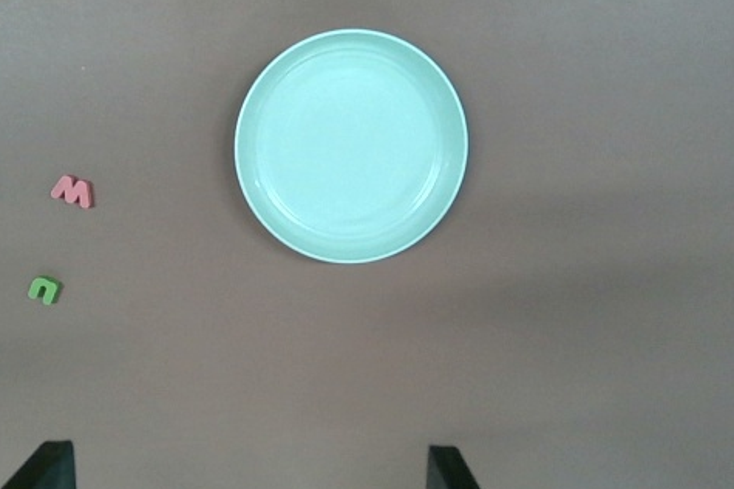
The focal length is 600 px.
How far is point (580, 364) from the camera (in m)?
0.586
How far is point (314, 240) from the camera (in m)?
0.541
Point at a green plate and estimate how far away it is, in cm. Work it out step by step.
Position in the image: (350, 144)
Opposite edges: (234, 147), (468, 147)
Size in the image = 468 - 234 = 234 px
Actual size ≈ 20.1 cm
Depth = focal length × actual size / size in the image = 600 × 20.1 / 234 = 51.5 cm
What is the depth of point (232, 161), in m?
0.540
